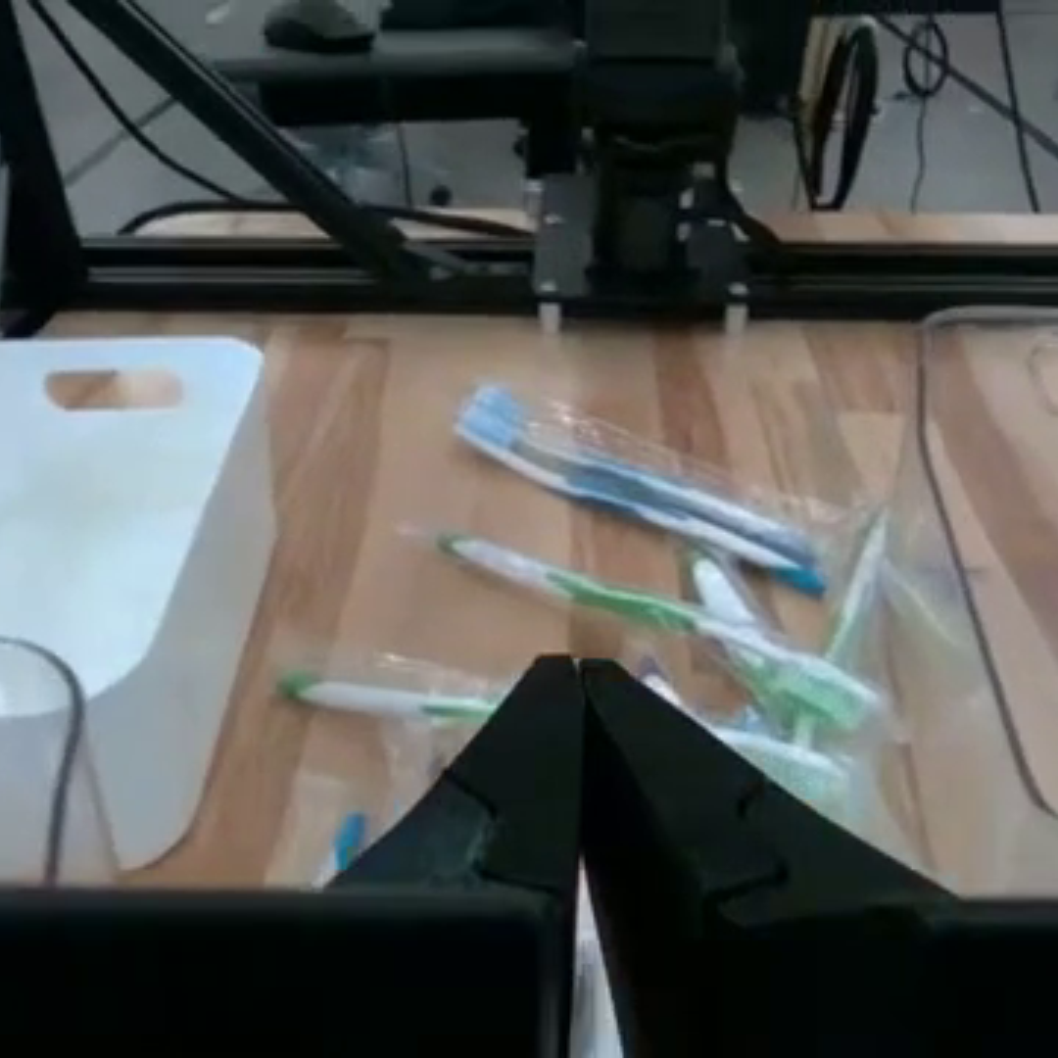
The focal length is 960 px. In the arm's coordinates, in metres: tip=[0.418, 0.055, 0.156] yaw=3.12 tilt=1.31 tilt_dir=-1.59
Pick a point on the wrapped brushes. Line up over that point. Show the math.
Wrapped brushes: at (677, 612)
Spot straight below the gripper: below the picture
Offset right in the picture ≈ 0.055 m
Offset up in the picture ≈ 0.188 m
Picture right, in the arm's axes = (cos(yaw), sin(yaw)) = (cos(3.12), sin(3.12)) = (-1.000, 0.022)
Picture up, in the arm's axes = (-sin(yaw), cos(yaw)) = (-0.022, -1.000)
Move = offset right · picture right + offset up · picture up = 0.055 · (-1.000, 0.022) + 0.188 · (-0.022, -1.000) = (-0.059, -0.187) m
New position = tip + move = (0.418, 0.055) + (-0.059, -0.187) = (0.359, -0.132) m
Distance to move = √((-0.059)² + (-0.187)²) = 0.196 m
Lined up before the move (within 0.02 m)? 0.196 ≥ 0.02, so no
